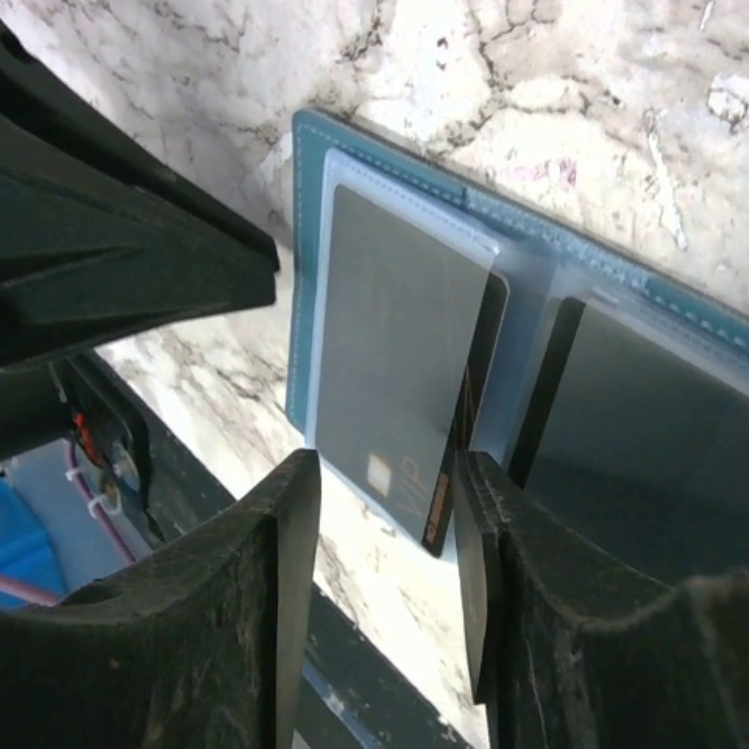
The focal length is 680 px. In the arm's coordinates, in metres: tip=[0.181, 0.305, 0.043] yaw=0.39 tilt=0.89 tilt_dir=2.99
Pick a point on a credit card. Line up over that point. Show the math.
Credit card: pixel (468, 409)
Where the gripper would land: (444, 433)
Offset right in the image ≈ 0.007 m
Offset up in the image ≈ 0.010 m
Image right, in the arm's axes = (cos(yaw), sin(yaw)) = (cos(0.39), sin(0.39)) = (0.925, 0.380)
Image up, in the arm's axes = (-sin(yaw), cos(yaw)) = (-0.380, 0.925)
Move = offset right × image right + offset up × image up = 0.007 × (0.925, 0.380) + 0.010 × (-0.380, 0.925) = (0.003, 0.012) m
Goal = tip + move = (0.181, 0.305) + (0.003, 0.012) = (0.184, 0.317) m
Length of the move = √(0.003² + 0.012²) = 0.012 m
Lined up to begin with (within 0.02 m)? 0.012 < 0.02, so yes
